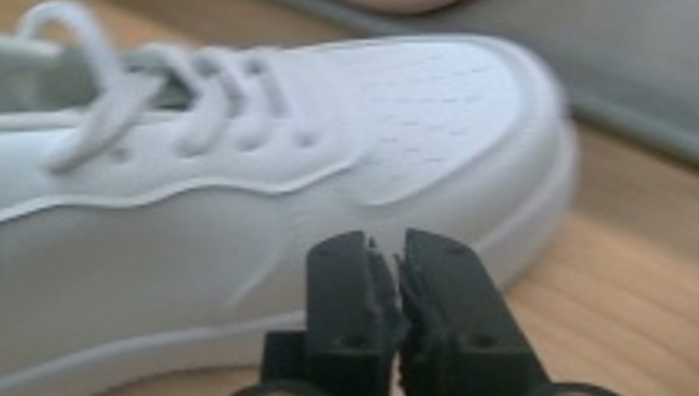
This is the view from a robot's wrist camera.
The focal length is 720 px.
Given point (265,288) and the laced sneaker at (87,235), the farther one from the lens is point (265,288).
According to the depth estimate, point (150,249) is 169 millimeters from the camera.
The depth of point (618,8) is 338 millimeters.
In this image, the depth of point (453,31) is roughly 331 millimeters.
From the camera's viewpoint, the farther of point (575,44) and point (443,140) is point (575,44).
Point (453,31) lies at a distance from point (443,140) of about 142 millimeters.
